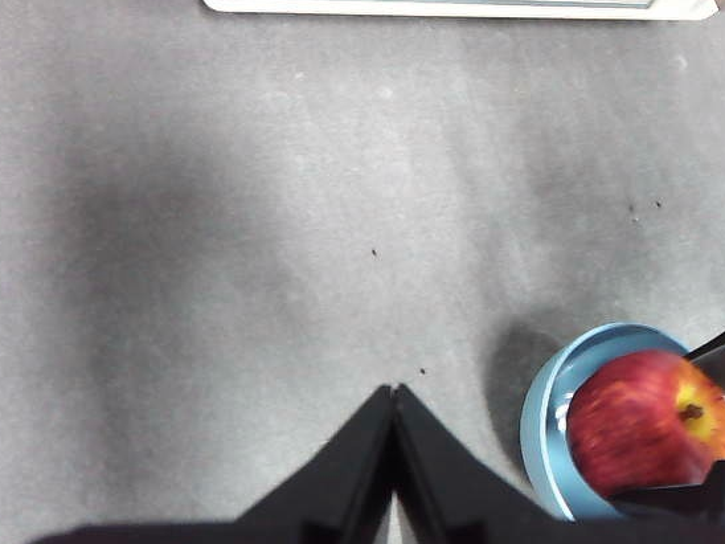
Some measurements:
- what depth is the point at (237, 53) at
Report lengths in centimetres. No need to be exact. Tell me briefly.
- Close to 35 centimeters.
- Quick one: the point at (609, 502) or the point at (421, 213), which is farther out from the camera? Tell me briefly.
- the point at (421, 213)
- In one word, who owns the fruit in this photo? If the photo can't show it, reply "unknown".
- unknown
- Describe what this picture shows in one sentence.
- A robot's wrist or gripper camera looks down on a grey surface, with a red and yellow apple in a blue bowl at the lower right, dark gripper parts at the bottom and right, and the edge of a white-framed object at the top.
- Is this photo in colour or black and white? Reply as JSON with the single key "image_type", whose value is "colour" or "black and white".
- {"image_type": "colour"}
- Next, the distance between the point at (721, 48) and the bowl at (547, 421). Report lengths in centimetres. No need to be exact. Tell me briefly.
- Roughly 36 centimeters.
